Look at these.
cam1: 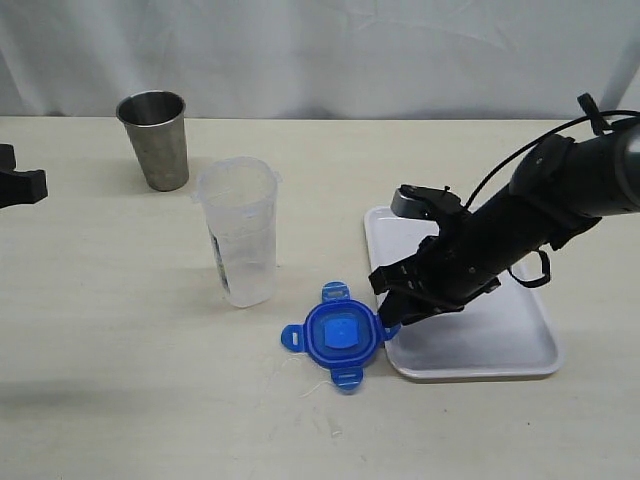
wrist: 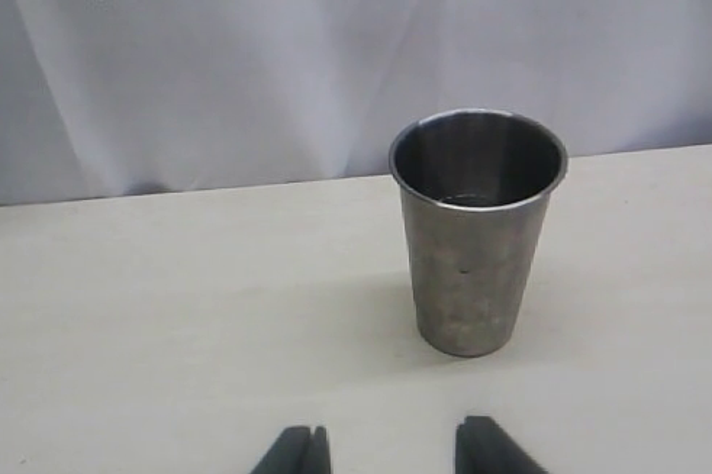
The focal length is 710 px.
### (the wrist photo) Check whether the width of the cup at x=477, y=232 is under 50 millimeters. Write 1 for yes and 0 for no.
0

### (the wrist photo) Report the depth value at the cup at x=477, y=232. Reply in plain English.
I'd say 344 millimeters.

